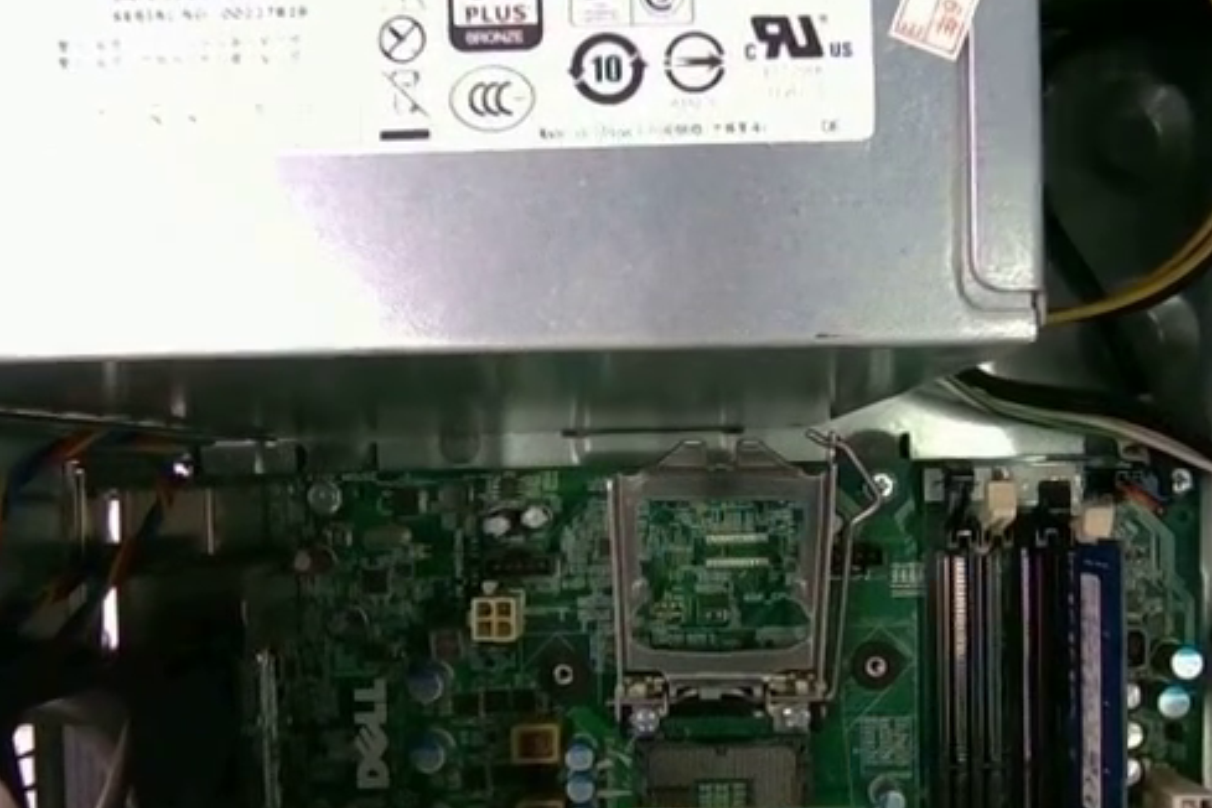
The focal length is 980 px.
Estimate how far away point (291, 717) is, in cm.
23.5
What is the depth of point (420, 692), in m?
0.23
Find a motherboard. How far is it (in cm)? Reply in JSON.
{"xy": [660, 672], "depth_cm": 23.4}
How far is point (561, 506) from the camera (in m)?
0.23
